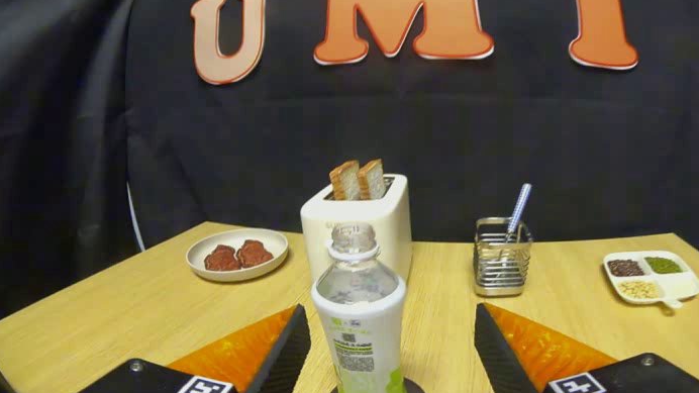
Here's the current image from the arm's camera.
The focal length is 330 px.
Give me the direct distance from the small divided dish located at x=652, y=277 to the wooden table located at x=141, y=305. I need it in inches.
Answer: 29
Guess how far pixel x=212, y=363 is from the lens. I need it in inches.
Answer: 4
Calculate the distance from pixel x=535, y=37 to pixel x=587, y=248. I need it in inches.
Answer: 17
Taking depth into account, what's the distance between pixel x=368, y=311 and the plate located at x=237, y=254? I need it in inches.
Answer: 17
If you measured straight from pixel x=134, y=244 to pixel x=656, y=232 with a ruler, what would you get? I need it in inches.
Answer: 56
From where the camera is, is the wooden table located at x=141, y=305 the more distant one compared to the plate located at x=237, y=254?
Answer: Nope
Is pixel x=587, y=248 more remote from the camera than the small divided dish located at x=652, y=277?
Answer: Yep
